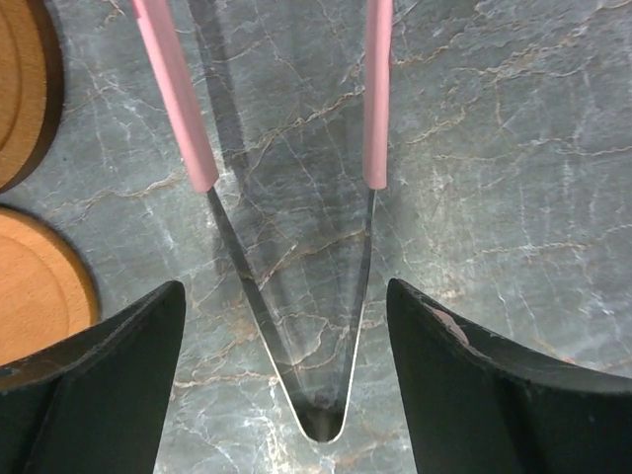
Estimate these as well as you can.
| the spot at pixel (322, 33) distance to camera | 6.0 in. |
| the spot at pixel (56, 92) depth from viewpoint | 6.1 in. |
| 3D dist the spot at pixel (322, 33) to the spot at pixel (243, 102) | 1.5 in. |
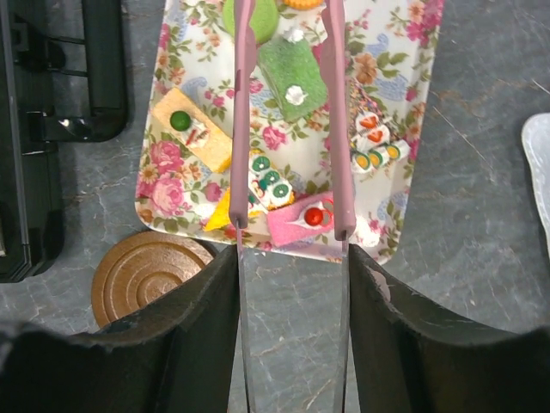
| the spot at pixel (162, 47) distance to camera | 11.5 in. |
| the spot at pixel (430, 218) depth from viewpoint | 12.1 in. |
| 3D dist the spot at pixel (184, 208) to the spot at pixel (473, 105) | 10.1 in. |
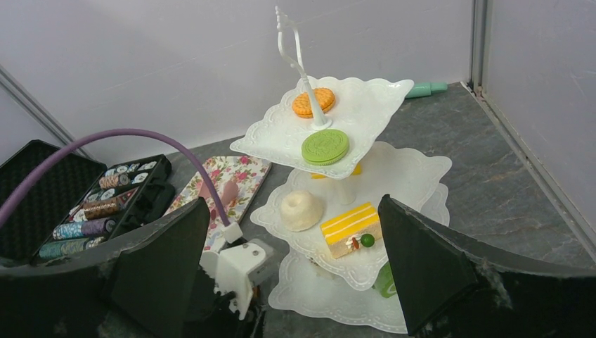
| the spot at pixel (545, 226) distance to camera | 16.3 in. |
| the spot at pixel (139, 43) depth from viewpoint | 29.7 in. |
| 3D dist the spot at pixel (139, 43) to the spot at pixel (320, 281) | 28.0 in. |
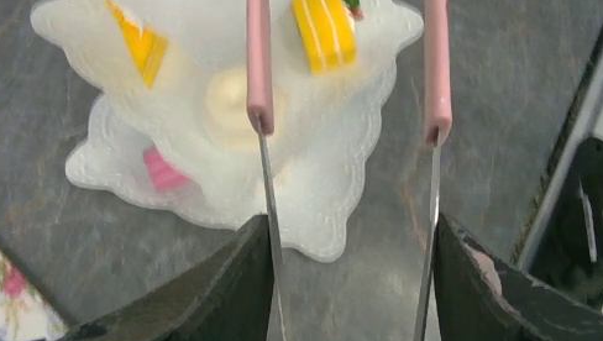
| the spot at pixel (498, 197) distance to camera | 18.9 in. |
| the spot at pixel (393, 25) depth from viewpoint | 14.7 in. |
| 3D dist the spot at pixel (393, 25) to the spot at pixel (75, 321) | 13.6 in. |
